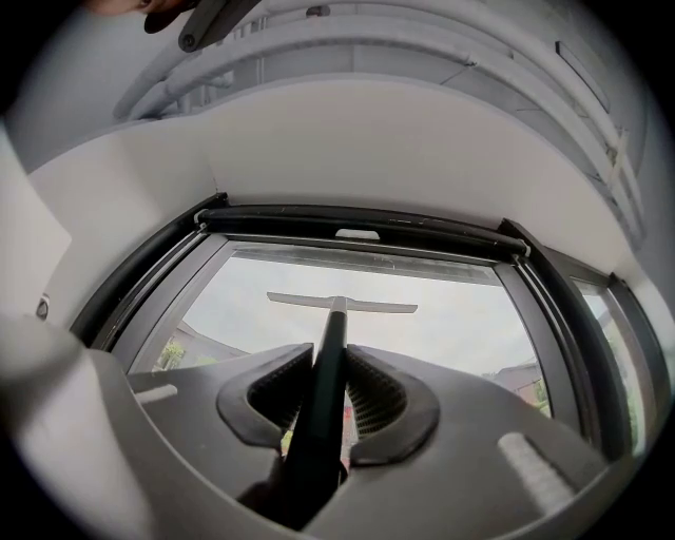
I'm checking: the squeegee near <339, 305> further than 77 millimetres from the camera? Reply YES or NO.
YES
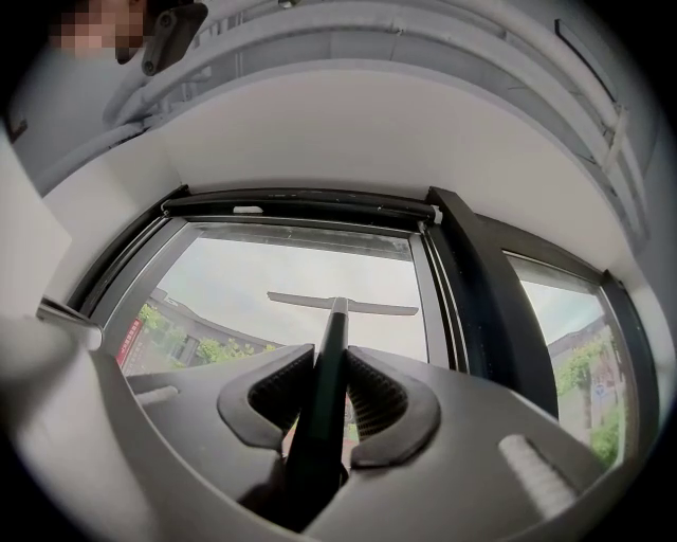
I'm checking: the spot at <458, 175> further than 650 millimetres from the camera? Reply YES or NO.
NO
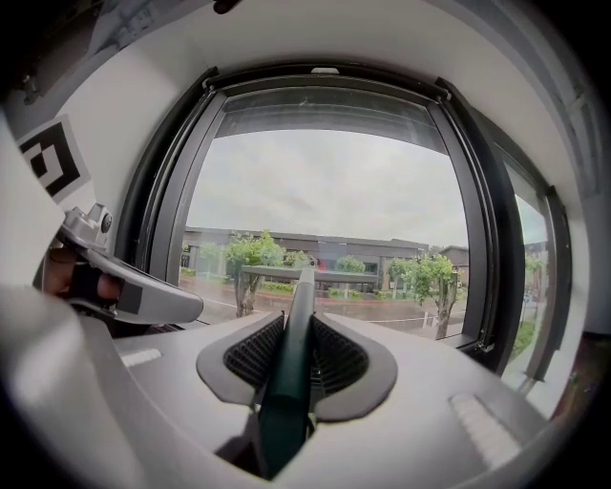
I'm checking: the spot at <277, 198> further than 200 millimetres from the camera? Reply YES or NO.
YES
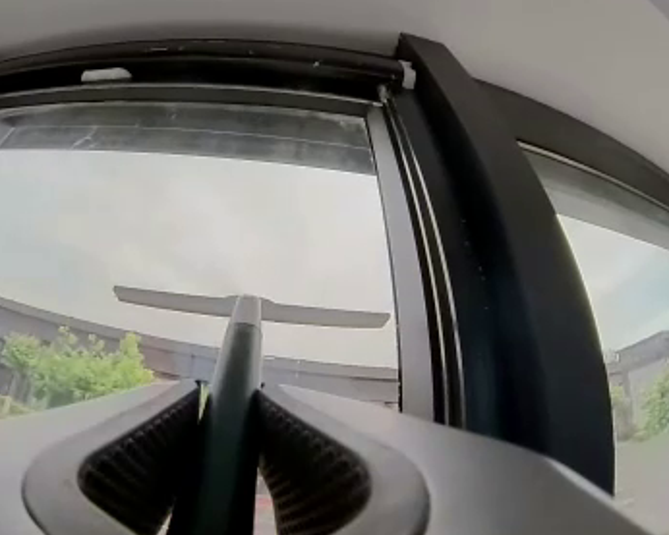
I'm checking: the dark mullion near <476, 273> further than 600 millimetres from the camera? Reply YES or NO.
NO
